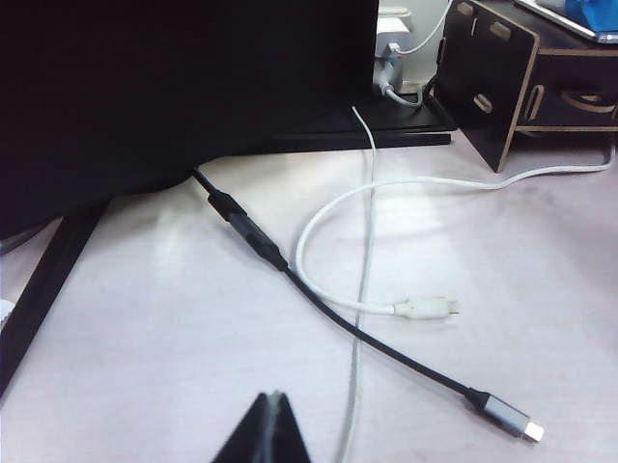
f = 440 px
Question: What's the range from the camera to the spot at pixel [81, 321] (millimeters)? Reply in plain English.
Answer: The z-distance from the camera to the spot at pixel [81, 321] is 266 mm.

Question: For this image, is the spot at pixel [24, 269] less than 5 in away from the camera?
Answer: No.

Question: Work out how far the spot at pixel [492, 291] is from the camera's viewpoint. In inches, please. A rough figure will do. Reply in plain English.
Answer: From where the picture was taken, the spot at pixel [492, 291] is about 11 in away.

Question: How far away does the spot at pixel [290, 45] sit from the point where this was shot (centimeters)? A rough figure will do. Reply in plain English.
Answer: The z-distance from the camera to the spot at pixel [290, 45] is 33 cm.

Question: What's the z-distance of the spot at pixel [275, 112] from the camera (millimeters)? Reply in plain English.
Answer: The camera is separated from the spot at pixel [275, 112] by 360 mm.

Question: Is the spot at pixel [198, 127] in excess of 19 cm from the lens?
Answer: Yes.

